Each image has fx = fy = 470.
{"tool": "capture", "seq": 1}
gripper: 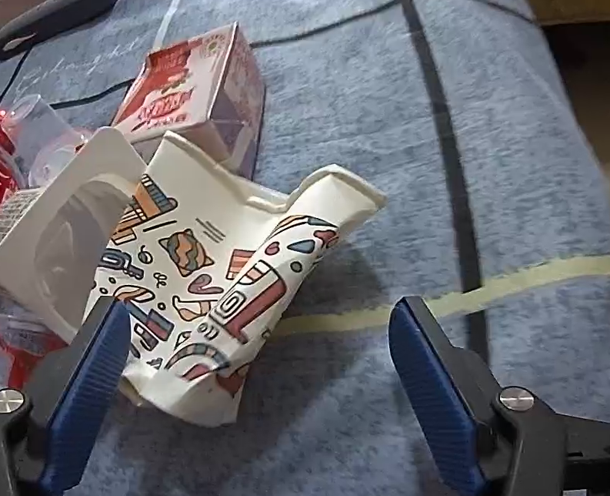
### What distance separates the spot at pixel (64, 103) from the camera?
10.4 in

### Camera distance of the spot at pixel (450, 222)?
5.9 in

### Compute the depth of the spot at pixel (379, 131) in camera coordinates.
7.1 in

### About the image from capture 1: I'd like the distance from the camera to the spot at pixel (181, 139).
5.7 in

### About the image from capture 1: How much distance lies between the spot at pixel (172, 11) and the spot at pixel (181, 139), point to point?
8.0 in

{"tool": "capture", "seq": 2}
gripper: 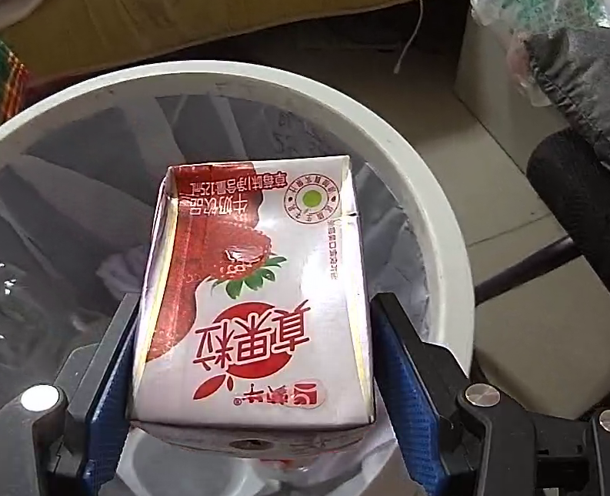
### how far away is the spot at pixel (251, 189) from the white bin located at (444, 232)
3.0 in

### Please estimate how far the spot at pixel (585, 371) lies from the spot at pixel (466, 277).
26.1 in

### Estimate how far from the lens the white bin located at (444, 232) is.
6.4 in

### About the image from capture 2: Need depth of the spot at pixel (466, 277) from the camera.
6.0 in

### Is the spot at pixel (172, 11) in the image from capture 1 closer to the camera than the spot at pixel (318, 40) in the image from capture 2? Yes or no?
yes

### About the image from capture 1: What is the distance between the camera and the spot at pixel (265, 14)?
10.1 in

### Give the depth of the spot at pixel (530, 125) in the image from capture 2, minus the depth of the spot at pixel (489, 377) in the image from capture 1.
26.6 in

